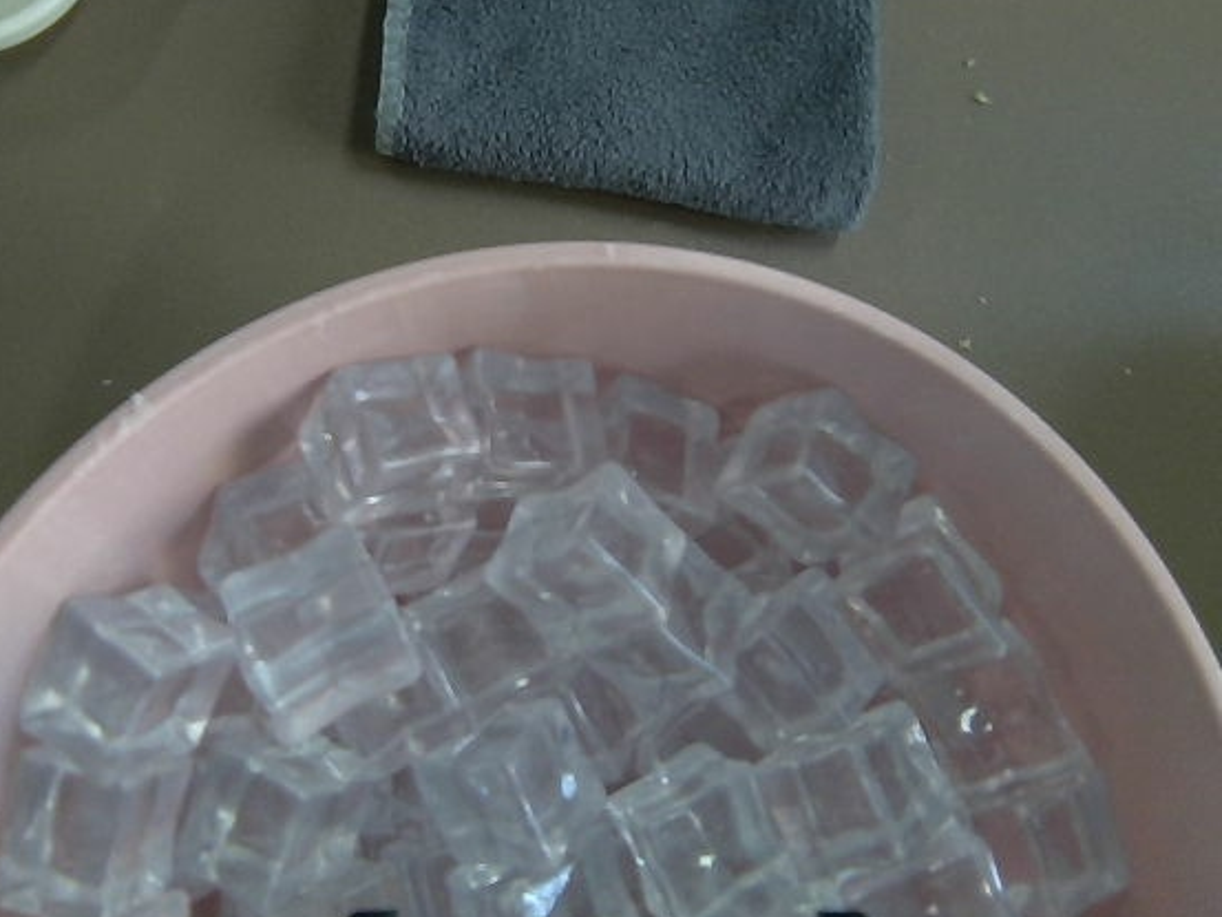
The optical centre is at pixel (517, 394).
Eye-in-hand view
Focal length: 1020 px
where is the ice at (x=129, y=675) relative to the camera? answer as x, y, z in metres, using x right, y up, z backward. -0.062, -0.045, -0.163
